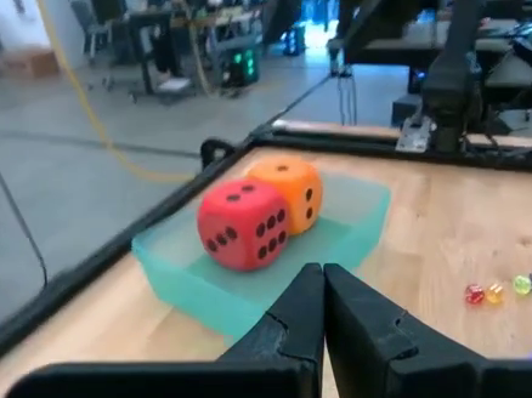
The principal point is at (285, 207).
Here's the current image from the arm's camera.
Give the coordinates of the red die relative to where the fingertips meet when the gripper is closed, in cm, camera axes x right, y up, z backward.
(-5.5, 1.7, -30.4)
